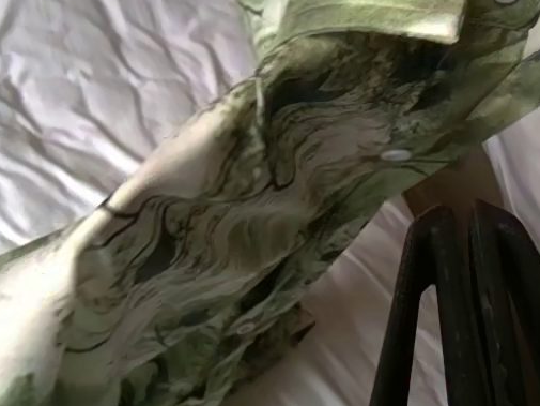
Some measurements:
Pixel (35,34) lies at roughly 850 millimetres from the camera.
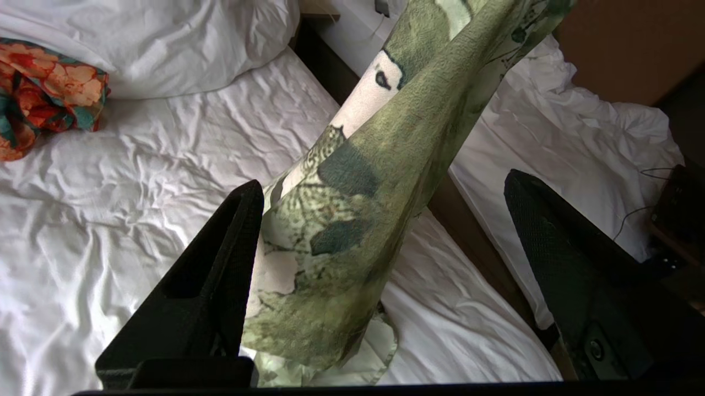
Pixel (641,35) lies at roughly 2007 millimetres from the camera.
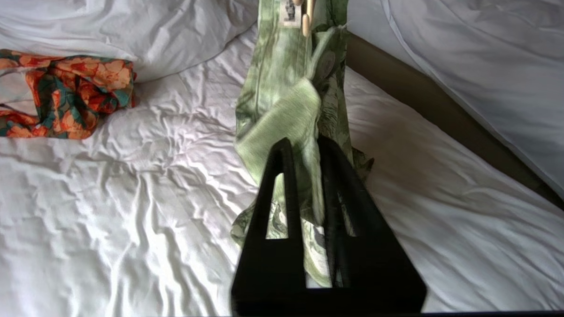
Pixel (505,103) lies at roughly 1083 millimetres from the camera.
